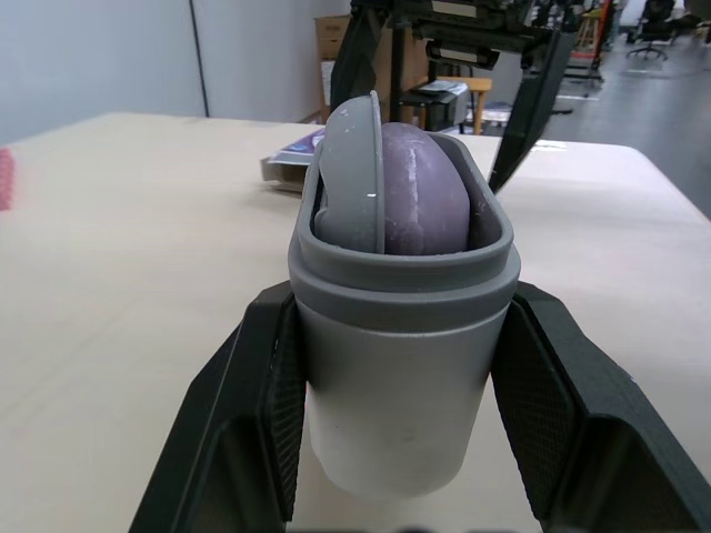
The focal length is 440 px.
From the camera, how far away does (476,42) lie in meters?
0.185

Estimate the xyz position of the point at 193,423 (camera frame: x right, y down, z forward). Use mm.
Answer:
(-22, 21, 59)

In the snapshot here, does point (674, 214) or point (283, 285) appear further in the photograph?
point (674, 214)

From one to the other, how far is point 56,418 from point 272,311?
6.97 inches

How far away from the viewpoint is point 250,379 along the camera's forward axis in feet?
0.204

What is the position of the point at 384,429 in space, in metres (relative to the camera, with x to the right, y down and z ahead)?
(0.005, 0.031, 0.083)

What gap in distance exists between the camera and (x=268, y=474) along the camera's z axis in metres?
0.063

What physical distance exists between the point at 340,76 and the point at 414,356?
15.3cm

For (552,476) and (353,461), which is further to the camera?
(353,461)

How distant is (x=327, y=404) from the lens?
3.35 inches

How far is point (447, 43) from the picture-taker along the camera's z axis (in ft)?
0.635

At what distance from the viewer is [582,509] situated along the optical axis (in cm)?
6.2

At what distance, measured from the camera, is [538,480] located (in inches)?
2.66

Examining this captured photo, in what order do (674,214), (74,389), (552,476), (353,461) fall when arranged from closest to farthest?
(552,476), (353,461), (74,389), (674,214)

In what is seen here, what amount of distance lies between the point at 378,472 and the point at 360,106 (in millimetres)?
74

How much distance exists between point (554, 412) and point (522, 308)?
20mm

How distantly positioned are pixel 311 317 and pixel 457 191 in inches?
1.34

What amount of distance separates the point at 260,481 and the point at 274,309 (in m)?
0.027

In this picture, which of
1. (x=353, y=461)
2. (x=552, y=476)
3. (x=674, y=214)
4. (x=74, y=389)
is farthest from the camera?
(x=674, y=214)

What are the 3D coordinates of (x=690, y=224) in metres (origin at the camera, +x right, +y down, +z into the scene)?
(0.268, -0.033, 0.346)

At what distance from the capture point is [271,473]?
0.063 metres

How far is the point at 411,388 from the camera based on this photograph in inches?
2.94

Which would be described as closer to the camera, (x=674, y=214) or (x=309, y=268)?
(x=309, y=268)
